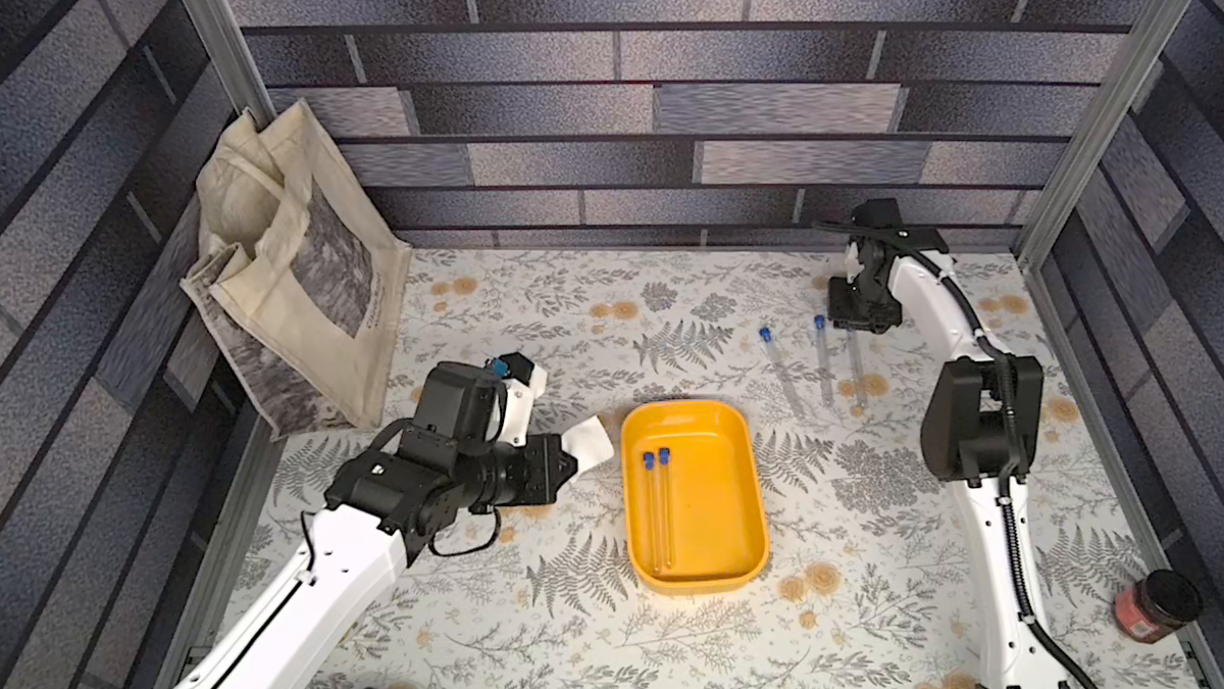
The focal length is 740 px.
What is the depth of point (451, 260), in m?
1.236
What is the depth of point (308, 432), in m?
1.013
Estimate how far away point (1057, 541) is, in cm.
91.8
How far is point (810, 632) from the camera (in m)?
0.853
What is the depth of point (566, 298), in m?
1.176
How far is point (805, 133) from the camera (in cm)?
112.1
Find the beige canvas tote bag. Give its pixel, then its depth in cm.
(298, 278), 91.9 cm
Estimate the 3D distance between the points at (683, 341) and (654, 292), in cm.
10.9
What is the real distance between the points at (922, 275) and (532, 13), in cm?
59.0
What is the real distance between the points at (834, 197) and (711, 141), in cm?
24.3
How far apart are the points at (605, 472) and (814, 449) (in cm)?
28.4
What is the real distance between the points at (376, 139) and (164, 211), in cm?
32.1
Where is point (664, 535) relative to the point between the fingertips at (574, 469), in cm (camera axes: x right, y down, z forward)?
10.1, 10.6, 12.0
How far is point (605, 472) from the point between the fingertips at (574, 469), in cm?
19.0
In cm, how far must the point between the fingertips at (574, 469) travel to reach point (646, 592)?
19.8
